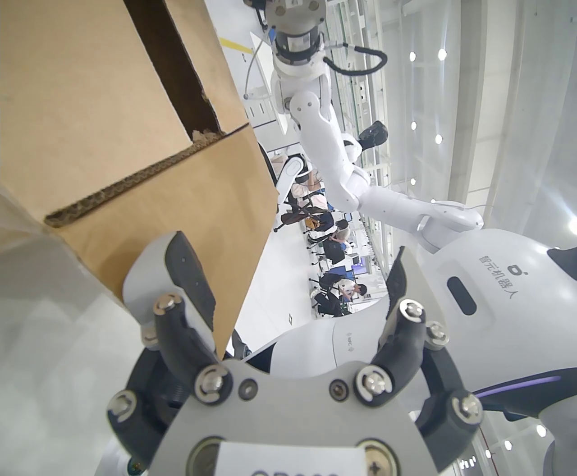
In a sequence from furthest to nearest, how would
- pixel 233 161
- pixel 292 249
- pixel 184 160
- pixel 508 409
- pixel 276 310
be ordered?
pixel 292 249 > pixel 276 310 > pixel 508 409 > pixel 233 161 > pixel 184 160

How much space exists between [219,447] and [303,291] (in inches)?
155.10

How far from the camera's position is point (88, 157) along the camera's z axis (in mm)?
81

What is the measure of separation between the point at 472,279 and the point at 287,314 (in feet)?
8.880

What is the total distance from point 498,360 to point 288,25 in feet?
1.679

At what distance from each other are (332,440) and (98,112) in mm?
145

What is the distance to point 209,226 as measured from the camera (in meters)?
0.151

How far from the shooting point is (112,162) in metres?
0.091

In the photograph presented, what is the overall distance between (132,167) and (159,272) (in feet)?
0.191

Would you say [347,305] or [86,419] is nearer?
[86,419]

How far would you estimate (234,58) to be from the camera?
2.864 m

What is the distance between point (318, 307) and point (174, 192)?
4.453m

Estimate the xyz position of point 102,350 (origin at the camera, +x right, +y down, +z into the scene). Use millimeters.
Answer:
(-180, 106, 190)

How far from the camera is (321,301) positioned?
14.142 feet

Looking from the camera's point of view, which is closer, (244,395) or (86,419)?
(244,395)

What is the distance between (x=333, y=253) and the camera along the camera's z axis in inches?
175.87

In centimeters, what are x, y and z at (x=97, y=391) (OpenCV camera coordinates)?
(-17.5, 13.6, 17.5)

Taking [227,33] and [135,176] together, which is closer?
[135,176]

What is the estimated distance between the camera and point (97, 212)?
0.083m

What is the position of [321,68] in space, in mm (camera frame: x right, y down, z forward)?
(37, -241, 298)

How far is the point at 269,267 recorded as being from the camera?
2664 millimetres

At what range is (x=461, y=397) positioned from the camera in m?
0.062

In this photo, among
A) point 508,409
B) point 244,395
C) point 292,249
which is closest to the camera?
point 244,395
